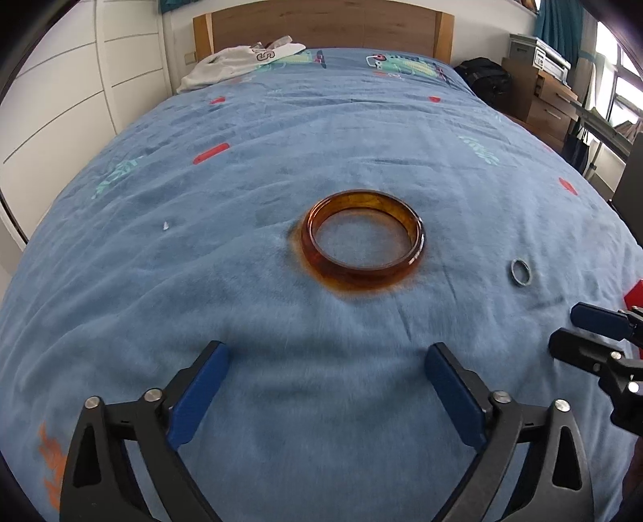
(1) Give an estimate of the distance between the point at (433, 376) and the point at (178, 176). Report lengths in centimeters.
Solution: 27.2
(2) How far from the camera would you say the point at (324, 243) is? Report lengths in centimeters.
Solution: 14.8
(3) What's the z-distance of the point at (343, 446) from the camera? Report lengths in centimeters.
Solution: 8.5
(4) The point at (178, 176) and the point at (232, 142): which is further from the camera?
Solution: point at (232, 142)
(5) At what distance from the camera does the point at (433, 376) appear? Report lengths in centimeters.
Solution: 9.5
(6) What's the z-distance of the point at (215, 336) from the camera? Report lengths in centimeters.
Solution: 11.1
